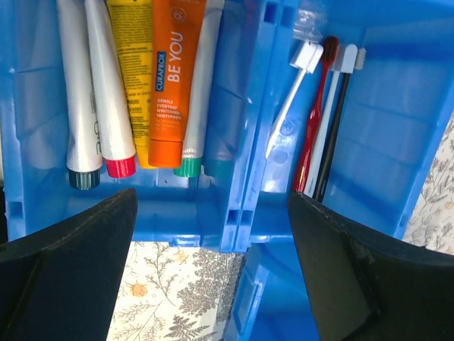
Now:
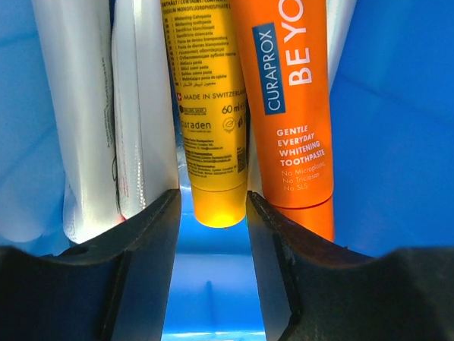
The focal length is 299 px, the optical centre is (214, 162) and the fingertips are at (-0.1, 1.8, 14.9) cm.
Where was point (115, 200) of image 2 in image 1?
[96, 146]
